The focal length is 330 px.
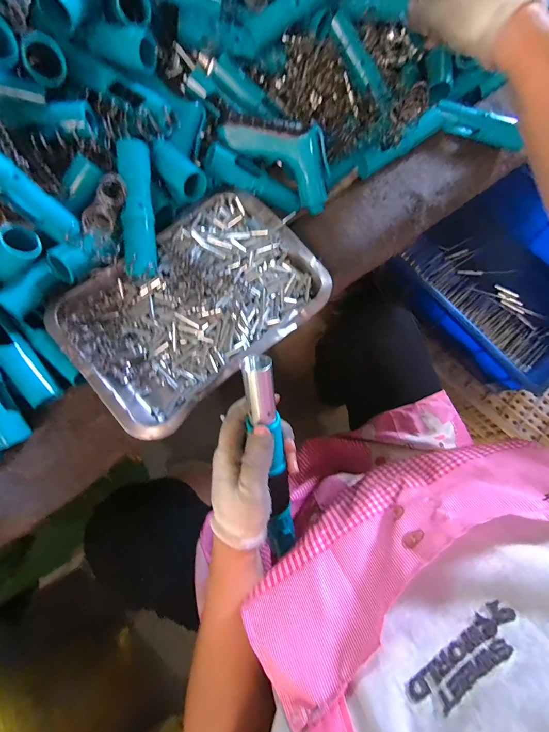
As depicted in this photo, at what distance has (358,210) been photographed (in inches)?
15.76

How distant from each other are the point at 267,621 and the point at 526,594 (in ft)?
0.549

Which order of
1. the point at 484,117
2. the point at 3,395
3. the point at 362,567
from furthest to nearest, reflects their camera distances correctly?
1. the point at 484,117
2. the point at 3,395
3. the point at 362,567

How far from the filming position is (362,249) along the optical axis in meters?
0.402

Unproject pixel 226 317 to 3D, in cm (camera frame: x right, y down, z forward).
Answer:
(-5.0, -5.0, 33.5)

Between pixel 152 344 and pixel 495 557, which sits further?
pixel 152 344

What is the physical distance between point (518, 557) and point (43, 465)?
393 mm

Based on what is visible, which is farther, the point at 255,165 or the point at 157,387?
the point at 255,165

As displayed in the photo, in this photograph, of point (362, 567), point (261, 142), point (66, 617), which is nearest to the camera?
point (362, 567)

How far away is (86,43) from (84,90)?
0.039m

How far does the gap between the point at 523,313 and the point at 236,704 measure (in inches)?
31.34

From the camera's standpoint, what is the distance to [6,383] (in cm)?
30.5

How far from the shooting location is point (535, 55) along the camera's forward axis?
10.52 inches

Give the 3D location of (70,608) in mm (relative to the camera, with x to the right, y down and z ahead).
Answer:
(-431, 513, 687)

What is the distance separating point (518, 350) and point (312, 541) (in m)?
0.630

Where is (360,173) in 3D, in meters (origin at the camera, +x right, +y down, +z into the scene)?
(0.109, -0.246, 0.414)

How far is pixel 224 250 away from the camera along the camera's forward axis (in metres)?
0.344

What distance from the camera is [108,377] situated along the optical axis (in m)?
0.308

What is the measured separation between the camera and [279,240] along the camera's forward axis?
0.355 m

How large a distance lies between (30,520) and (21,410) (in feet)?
0.378

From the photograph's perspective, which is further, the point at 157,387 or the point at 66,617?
the point at 66,617

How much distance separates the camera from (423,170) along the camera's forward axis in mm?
418

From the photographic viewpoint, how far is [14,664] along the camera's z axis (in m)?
0.558
